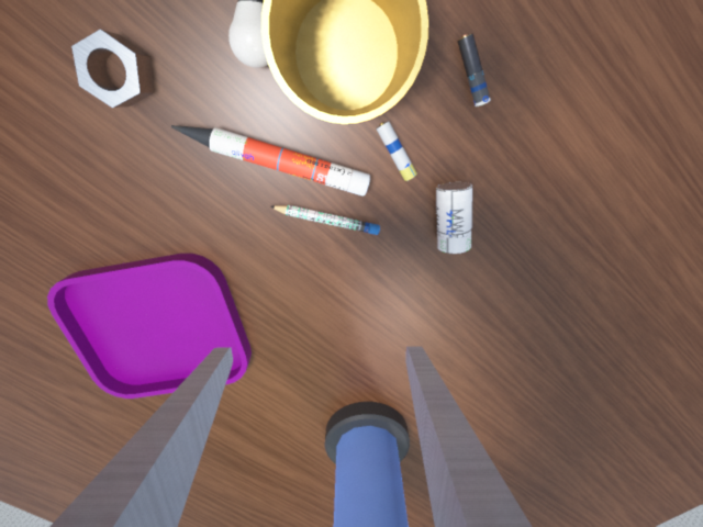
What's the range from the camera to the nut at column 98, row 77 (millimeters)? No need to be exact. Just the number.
241

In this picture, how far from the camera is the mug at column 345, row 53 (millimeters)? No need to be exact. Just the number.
243

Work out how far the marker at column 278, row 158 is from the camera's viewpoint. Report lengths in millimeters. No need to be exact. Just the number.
259

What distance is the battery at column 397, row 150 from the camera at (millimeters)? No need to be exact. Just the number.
263

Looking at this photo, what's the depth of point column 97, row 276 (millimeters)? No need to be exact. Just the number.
299

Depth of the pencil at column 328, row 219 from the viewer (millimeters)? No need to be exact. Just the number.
288

